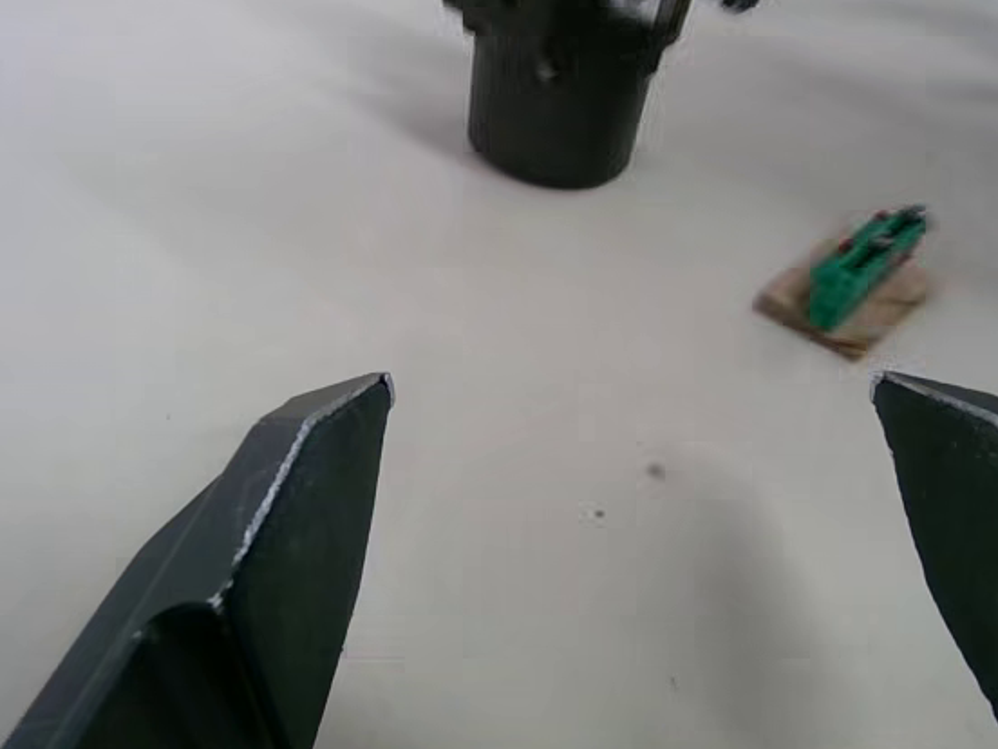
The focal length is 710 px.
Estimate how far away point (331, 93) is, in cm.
21.3
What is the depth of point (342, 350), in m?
0.139
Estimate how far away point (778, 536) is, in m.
0.124
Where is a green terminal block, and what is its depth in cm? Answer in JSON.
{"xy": [861, 263], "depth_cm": 17.8}
